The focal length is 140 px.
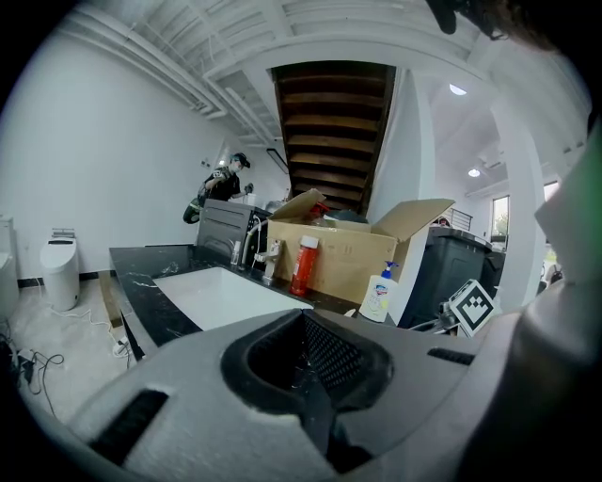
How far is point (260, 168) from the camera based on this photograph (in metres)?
3.356

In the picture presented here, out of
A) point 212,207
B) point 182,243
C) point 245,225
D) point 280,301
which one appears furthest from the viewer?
point 182,243

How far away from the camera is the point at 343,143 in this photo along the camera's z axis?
1594 millimetres

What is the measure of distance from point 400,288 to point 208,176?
3023 millimetres

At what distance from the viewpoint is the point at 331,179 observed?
2.143 meters

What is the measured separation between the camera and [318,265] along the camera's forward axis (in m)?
0.549

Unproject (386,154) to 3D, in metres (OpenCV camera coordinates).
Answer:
(1.149, -1.150, 1.581)

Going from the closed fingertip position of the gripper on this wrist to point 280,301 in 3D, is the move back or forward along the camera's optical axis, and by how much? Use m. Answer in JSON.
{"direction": "forward", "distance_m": 0.353}

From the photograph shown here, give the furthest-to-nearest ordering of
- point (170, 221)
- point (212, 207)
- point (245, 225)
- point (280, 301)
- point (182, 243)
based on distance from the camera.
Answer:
point (182, 243), point (170, 221), point (212, 207), point (245, 225), point (280, 301)

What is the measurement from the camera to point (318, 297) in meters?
0.510

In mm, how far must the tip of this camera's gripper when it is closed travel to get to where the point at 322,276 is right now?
457

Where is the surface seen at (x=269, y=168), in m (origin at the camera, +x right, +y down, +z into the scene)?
(-0.873, -1.969, 3.650)

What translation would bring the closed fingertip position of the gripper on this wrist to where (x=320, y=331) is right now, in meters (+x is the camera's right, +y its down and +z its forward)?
(0.004, 0.003, -0.032)

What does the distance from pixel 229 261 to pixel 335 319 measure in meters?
0.682

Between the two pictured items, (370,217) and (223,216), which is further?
(370,217)

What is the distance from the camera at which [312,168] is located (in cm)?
221.1

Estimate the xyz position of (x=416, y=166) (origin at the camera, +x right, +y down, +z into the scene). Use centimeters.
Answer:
(71.0, -45.5, 67.5)

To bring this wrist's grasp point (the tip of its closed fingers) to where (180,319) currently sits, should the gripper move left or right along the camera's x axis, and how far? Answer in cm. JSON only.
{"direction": "left", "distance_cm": 25.2}

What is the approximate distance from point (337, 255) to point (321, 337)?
0.455 meters

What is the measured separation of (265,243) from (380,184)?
1691 millimetres

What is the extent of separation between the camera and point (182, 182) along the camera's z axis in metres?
1.757

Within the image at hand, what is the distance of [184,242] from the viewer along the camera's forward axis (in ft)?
6.765

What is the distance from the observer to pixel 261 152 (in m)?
3.217

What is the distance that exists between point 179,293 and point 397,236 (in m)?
0.763

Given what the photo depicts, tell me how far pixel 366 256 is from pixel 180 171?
2.636 m

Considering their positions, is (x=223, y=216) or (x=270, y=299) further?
(x=223, y=216)

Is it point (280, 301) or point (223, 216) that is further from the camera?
point (223, 216)
